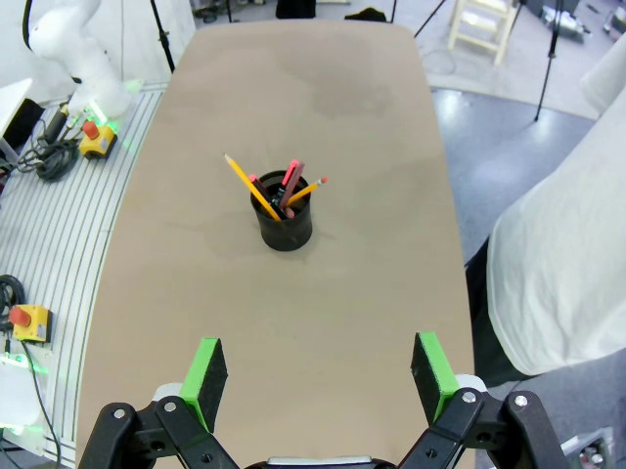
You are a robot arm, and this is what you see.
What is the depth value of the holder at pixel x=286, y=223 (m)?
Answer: 0.474 m
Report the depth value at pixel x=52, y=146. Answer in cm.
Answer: 78.6 cm
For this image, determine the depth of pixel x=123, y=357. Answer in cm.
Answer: 47.6 cm
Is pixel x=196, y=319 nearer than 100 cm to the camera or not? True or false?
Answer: true
